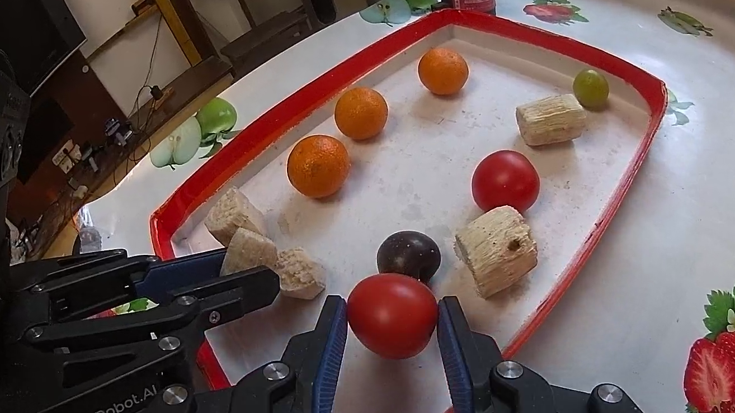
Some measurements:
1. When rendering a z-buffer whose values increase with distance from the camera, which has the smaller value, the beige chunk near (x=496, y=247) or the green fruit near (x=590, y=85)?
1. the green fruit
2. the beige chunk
2. the beige chunk
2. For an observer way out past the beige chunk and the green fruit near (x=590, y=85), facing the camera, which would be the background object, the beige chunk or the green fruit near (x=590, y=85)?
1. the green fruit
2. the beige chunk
2. the beige chunk
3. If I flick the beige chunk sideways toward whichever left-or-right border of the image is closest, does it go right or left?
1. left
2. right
2. right
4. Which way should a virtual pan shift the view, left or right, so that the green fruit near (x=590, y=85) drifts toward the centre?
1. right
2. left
1. right
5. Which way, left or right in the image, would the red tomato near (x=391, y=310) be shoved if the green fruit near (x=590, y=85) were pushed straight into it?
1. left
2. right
1. left
